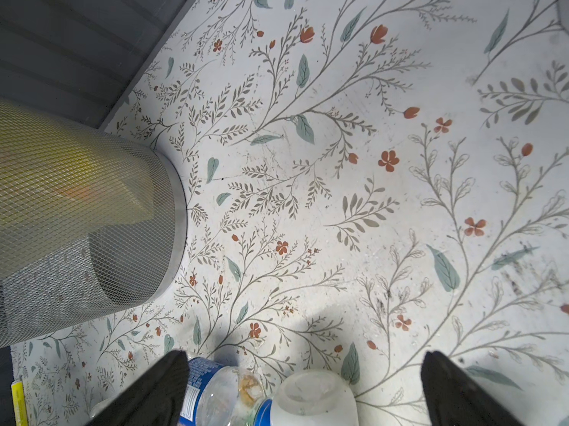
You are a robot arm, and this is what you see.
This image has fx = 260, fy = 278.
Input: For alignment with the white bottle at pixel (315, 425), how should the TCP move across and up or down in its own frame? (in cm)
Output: right: 0.4 cm, down: 11.0 cm
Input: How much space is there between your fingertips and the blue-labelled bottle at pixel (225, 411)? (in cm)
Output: 19.4 cm
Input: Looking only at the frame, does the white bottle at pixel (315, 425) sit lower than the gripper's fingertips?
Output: yes
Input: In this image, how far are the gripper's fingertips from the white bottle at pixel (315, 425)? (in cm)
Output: 11.6 cm
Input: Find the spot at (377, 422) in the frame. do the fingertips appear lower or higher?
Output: higher
